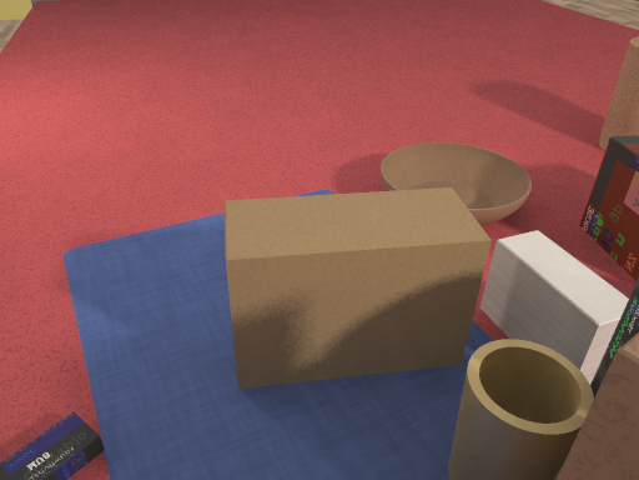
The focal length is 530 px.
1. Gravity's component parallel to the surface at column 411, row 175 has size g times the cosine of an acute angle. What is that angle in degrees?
50°
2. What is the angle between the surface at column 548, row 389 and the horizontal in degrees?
88°
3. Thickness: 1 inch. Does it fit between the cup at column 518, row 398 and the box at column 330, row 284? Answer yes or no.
yes
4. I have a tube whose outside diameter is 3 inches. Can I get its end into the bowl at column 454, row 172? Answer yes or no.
yes
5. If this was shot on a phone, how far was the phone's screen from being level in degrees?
56°
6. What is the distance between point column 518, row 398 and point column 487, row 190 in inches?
11 inches
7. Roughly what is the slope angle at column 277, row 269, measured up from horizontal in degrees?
90°
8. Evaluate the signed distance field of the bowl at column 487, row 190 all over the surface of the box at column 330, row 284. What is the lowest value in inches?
3 inches
